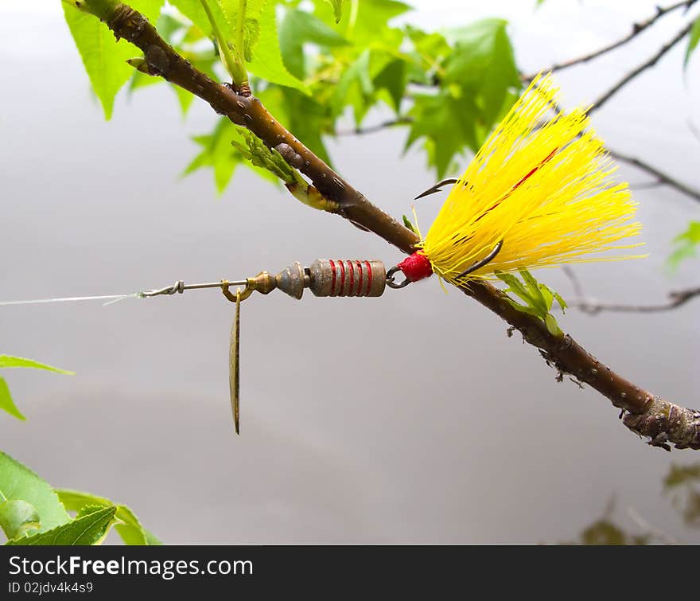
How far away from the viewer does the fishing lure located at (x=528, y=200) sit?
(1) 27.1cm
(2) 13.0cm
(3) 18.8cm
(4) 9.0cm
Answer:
3
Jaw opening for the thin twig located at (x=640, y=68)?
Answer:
0.2cm
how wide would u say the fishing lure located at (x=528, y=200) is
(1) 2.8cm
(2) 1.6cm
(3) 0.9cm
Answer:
1
